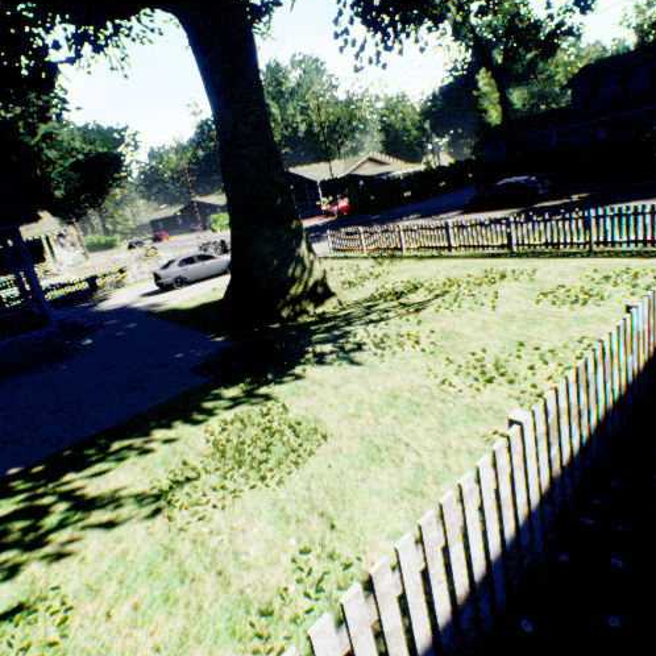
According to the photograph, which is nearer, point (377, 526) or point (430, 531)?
point (430, 531)

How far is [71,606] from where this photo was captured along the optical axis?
450 cm

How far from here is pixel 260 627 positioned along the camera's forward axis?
3.95m

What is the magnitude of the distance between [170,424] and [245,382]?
5.52 ft

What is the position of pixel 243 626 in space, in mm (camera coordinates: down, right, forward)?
(2684, -775, 3995)

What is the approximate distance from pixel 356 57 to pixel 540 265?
368 inches

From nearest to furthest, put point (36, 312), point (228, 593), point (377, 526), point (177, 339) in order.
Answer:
point (228, 593)
point (377, 526)
point (177, 339)
point (36, 312)

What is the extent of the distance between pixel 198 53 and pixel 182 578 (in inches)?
489

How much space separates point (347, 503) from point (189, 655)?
210cm

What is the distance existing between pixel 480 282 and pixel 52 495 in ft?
36.3

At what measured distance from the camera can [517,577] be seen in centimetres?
373

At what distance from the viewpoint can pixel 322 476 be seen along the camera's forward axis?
18.8ft

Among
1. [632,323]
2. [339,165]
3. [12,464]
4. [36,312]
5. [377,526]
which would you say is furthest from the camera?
[339,165]

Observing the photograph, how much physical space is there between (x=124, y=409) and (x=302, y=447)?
4708 millimetres

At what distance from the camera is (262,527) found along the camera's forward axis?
507cm

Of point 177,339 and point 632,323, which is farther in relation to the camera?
point 177,339

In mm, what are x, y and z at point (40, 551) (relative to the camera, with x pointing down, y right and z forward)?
(2793, -3629, 5414)

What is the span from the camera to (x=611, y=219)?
1264 centimetres

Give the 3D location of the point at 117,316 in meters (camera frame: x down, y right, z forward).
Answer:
(-0.54, -9.37, 18.51)

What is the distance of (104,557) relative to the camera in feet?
16.7

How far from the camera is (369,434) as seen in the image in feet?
21.0

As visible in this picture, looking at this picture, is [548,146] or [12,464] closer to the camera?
[12,464]

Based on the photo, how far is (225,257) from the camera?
907 inches
